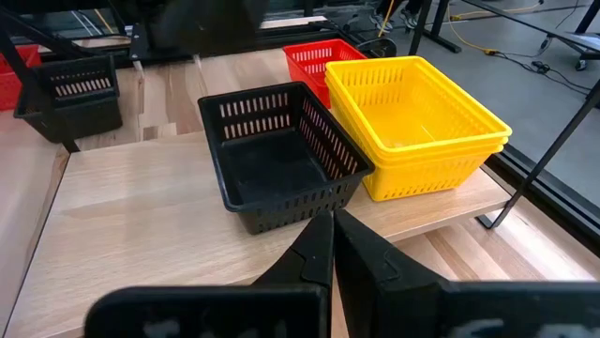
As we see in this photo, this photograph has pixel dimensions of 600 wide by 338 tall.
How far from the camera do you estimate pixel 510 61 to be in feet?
9.46

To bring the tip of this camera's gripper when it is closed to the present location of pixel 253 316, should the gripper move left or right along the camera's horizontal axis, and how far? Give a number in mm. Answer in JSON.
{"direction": "left", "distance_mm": 17}

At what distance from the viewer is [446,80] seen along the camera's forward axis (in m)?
0.31

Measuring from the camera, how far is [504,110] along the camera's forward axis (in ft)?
7.34

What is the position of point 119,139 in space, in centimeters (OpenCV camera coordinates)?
(-25.5, -4.0, 41.2)

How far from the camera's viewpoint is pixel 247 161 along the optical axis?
320 mm

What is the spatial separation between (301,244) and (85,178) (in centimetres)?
30.1

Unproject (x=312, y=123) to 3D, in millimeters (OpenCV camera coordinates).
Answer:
(6, -47, 318)

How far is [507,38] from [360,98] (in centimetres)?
388.8

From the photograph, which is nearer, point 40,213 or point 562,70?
point 40,213

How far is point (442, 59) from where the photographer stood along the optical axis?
286.8cm

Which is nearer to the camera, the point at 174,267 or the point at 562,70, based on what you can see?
the point at 174,267

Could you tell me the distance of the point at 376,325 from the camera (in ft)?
0.20

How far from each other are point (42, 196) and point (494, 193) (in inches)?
18.55

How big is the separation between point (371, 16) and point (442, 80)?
129.43 inches

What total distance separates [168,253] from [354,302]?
20.5 cm

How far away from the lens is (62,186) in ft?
0.93

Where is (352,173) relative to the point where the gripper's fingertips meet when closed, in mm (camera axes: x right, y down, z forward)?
(28, -15, 148)

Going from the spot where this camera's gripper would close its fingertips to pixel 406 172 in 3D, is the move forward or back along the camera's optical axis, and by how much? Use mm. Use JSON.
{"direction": "forward", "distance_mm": 135}

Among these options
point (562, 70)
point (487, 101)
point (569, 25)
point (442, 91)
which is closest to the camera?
point (442, 91)

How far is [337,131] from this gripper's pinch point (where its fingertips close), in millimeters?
172

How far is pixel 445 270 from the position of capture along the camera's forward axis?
279mm

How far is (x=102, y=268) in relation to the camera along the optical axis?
0.23 m

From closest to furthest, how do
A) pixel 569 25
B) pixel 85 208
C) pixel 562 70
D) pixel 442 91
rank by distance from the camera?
1. pixel 85 208
2. pixel 442 91
3. pixel 562 70
4. pixel 569 25

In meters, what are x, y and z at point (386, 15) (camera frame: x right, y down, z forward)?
(0.761, -1.463, 2.899)

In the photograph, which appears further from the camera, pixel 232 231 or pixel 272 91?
pixel 272 91

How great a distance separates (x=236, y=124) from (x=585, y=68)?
3752 mm
